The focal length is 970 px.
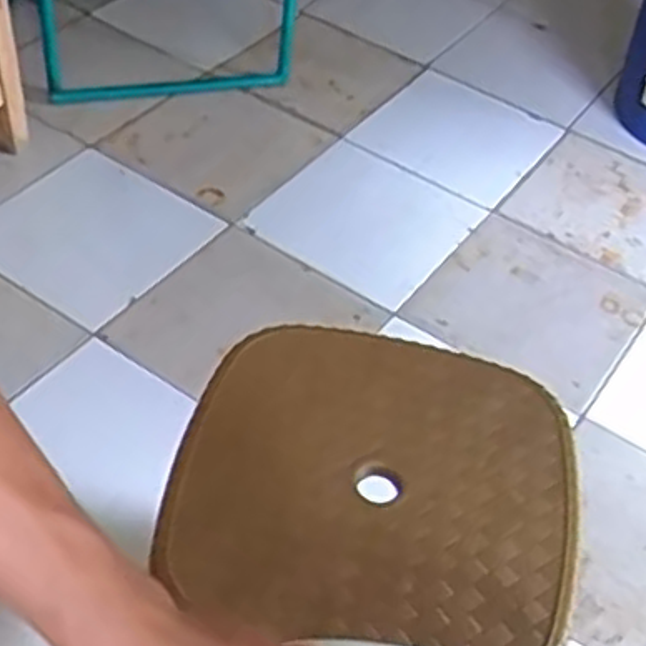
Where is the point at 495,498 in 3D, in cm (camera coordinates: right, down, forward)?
(11.4, 11.6, 63.7)

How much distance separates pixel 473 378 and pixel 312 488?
0.498ft

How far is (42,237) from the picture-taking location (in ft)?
4.654

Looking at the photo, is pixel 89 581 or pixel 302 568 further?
pixel 302 568

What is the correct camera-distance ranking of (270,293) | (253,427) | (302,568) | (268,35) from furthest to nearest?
(268,35), (270,293), (253,427), (302,568)

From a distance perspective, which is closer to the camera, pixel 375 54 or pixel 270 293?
pixel 270 293

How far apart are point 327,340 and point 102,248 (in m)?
0.768

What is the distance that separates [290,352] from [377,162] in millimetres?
917

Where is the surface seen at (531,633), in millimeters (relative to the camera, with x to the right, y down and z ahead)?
(125, 186, 577)

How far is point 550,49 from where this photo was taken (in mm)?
1848

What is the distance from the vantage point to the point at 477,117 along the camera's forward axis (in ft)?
5.487

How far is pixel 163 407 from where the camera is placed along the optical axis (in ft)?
4.079

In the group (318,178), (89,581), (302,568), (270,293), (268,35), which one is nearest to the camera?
(89,581)

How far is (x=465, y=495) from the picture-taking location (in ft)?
2.101

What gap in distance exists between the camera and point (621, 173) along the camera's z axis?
1.603 m

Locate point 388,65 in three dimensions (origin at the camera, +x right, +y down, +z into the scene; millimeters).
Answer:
(120, -468, 1753)

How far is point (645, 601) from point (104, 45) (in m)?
1.263

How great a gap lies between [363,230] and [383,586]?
95.4cm

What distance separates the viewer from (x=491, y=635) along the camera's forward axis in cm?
57.4

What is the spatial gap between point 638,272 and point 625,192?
184mm

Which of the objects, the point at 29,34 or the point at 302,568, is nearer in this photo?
the point at 302,568

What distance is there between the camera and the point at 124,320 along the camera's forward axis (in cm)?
132.0

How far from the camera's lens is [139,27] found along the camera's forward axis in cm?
175.4
